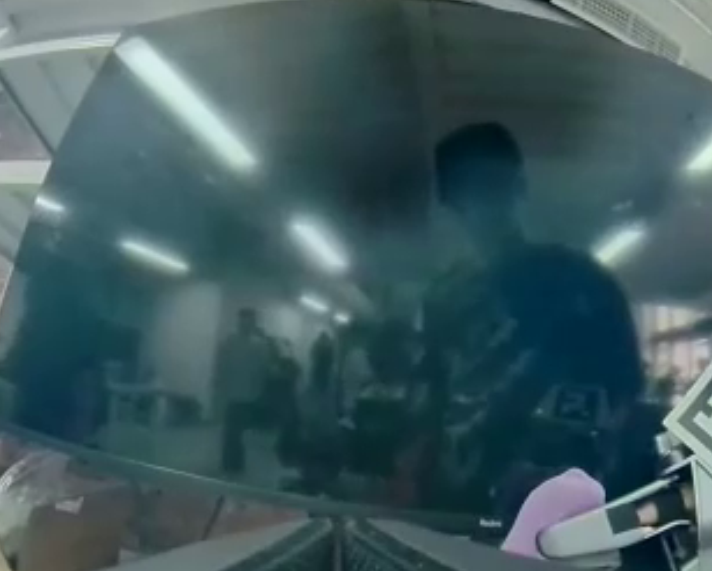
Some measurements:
Q: Say which is nearer to the lens: the surface at (117, 87) or the surface at (386, 205).
A: The surface at (386, 205)
Q: How far does the camera sit from the surface at (397, 430)?
A: About 0.309 meters
Q: What depth would a depth sensor at the camera report for the surface at (165, 400)?
A: About 0.325 meters
Q: How far away from the viewer does the surface at (488, 61) sit?
A: About 0.466 meters
Q: Please tell me the depth of the surface at (395, 217) as seen from the camera.
A: About 0.386 meters
Q: Find the real distance, not the image one, between the surface at (24, 258) and the surface at (117, 87).
A: About 0.323 meters
Q: Measure how far the surface at (395, 217) and the surface at (397, 430) are from each other.
A: About 0.225 meters
Q: So how far away from us is the surface at (24, 258) in this picture?
A: About 0.392 meters
